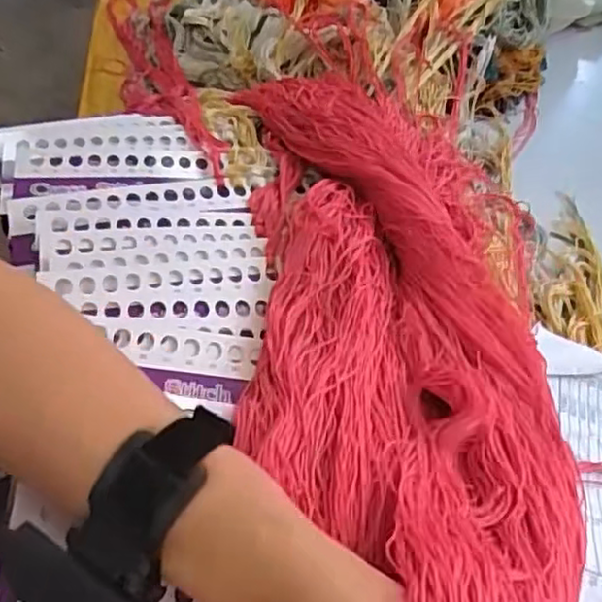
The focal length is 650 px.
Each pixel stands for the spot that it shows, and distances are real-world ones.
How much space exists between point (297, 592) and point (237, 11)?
0.632 meters

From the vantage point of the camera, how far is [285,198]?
1.669 feet

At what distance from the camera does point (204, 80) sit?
677 mm

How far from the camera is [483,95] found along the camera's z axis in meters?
0.669

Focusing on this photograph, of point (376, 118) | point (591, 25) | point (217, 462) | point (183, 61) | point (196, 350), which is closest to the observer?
point (217, 462)

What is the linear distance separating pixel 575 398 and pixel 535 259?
15.0 centimetres

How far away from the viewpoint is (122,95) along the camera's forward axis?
681 millimetres

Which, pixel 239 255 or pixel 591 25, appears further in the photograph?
pixel 591 25

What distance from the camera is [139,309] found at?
417 mm

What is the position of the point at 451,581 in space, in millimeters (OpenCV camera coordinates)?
(60, 107, 264)

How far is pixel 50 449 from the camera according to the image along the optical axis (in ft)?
0.937

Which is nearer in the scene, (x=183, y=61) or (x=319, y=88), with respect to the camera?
(x=319, y=88)

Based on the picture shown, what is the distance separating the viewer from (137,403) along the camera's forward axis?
28.7cm

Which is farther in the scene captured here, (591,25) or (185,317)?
(591,25)

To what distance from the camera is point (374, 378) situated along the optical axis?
0.387 m

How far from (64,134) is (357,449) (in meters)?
0.365

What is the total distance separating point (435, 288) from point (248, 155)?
20.4 centimetres

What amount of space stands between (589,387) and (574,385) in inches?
0.49

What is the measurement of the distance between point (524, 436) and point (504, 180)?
320 mm

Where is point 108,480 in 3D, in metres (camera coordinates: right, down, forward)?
(-0.075, 0.069, 0.272)

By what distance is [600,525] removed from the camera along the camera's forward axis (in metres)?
0.386

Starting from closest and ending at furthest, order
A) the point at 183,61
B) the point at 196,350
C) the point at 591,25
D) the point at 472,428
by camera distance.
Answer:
1. the point at 472,428
2. the point at 196,350
3. the point at 183,61
4. the point at 591,25

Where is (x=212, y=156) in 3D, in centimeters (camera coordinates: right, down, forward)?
(-7.1, -12.1, 52.9)
